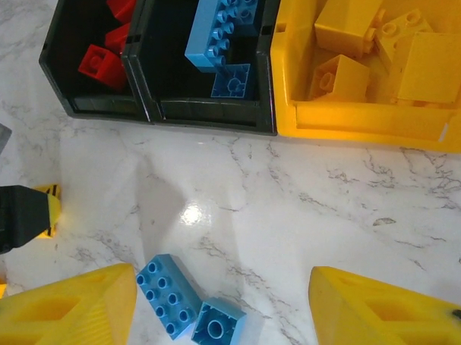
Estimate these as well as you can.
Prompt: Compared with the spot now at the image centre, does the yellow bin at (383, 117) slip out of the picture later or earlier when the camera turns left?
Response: earlier

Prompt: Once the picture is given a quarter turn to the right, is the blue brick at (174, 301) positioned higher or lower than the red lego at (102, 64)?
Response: lower

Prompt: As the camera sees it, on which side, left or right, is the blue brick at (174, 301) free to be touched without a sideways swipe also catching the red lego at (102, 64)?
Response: right

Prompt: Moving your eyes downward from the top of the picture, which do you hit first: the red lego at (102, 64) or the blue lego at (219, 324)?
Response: the red lego

